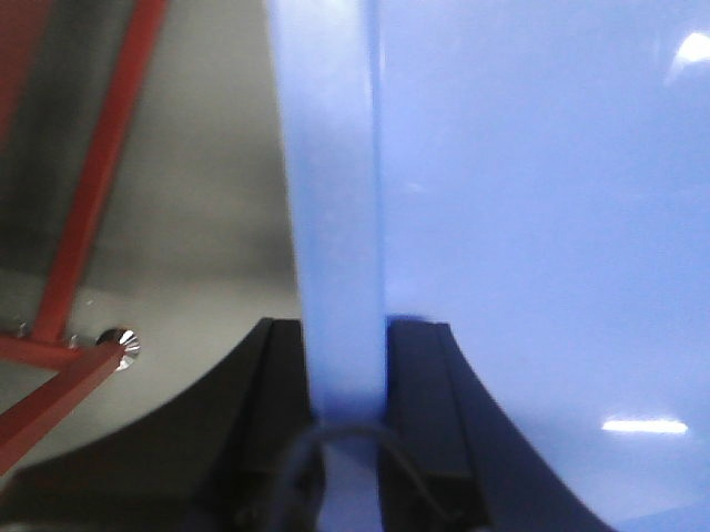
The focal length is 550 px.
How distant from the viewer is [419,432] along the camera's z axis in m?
0.08

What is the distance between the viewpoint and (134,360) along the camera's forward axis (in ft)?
3.40

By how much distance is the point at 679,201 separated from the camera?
0.458ft

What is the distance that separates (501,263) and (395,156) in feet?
0.14

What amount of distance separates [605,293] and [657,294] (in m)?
0.01

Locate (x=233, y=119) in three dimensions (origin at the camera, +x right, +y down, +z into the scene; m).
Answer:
(-0.200, -0.227, 1.014)

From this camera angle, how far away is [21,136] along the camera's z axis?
1.01 metres

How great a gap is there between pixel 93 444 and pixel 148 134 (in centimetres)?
103.5

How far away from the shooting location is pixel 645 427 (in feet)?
0.53

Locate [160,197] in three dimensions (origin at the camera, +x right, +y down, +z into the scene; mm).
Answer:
(-342, -83, 1034)

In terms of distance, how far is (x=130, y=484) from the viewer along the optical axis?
0.06m

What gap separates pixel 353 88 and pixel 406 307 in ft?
0.29

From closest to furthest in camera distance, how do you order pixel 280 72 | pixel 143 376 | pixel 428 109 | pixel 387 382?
1. pixel 280 72
2. pixel 387 382
3. pixel 428 109
4. pixel 143 376

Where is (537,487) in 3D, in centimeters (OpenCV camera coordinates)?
(2.4, 3.0, 6.8)

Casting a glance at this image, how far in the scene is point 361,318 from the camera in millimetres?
83

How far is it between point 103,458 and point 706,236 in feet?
0.48

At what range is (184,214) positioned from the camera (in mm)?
1043

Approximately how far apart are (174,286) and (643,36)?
3.373ft

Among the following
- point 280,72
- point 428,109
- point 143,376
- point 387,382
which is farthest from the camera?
point 143,376

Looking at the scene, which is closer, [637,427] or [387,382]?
[387,382]

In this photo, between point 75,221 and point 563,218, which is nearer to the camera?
point 563,218

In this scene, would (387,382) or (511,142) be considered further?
(511,142)

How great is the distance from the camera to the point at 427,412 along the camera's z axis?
0.274 feet
